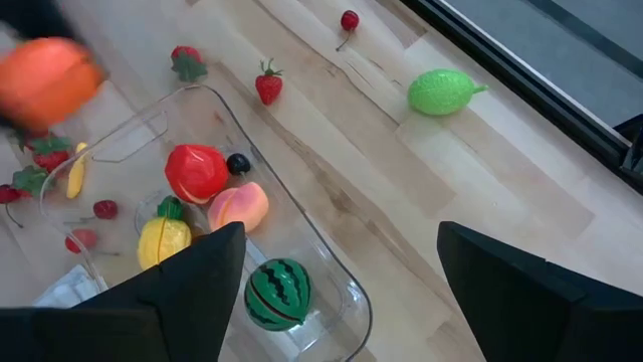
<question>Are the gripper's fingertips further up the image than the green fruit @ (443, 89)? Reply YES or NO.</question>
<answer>NO.</answer>
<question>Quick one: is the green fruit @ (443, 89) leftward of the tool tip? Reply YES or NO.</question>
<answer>NO.</answer>
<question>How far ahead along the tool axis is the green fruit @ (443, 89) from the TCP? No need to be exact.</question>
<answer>0.26 metres.</answer>
